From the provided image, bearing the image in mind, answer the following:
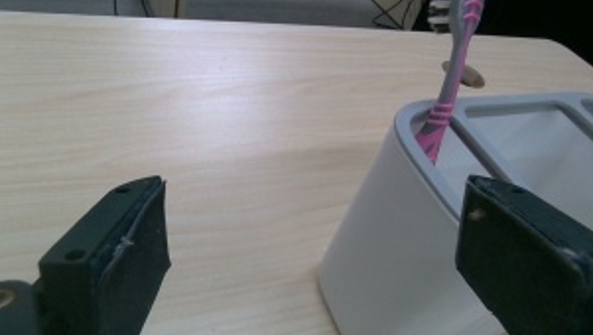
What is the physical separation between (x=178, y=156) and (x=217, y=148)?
28 millimetres

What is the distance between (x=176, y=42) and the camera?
0.365 meters

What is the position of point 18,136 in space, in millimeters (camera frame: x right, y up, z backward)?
(-168, 19, -248)

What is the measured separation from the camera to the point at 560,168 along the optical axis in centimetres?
24.4

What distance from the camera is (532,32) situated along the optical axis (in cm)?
134.9

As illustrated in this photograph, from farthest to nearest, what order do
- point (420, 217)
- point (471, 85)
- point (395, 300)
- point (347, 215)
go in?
1. point (471, 85)
2. point (347, 215)
3. point (395, 300)
4. point (420, 217)

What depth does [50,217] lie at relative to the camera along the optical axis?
0.712ft

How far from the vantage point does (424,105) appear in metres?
0.179

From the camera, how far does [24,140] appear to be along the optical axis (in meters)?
0.247

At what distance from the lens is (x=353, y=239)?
19.5cm

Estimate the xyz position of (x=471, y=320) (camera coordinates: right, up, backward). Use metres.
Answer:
(0.068, -0.059, -0.168)

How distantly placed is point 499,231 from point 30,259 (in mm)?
207

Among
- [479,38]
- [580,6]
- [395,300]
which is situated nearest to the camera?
[395,300]

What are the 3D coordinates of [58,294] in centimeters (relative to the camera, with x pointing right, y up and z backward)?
(-3.7, -2.0, -6.3)

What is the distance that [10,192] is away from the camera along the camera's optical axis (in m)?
0.221

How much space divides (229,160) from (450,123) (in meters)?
0.150

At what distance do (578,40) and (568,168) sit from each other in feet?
4.067

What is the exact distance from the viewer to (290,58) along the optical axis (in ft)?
1.307

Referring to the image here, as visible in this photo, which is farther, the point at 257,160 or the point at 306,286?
the point at 257,160

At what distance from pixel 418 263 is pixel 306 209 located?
12.0cm

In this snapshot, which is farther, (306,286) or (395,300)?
(306,286)

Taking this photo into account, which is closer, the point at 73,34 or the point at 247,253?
the point at 247,253

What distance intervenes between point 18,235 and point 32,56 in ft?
0.522
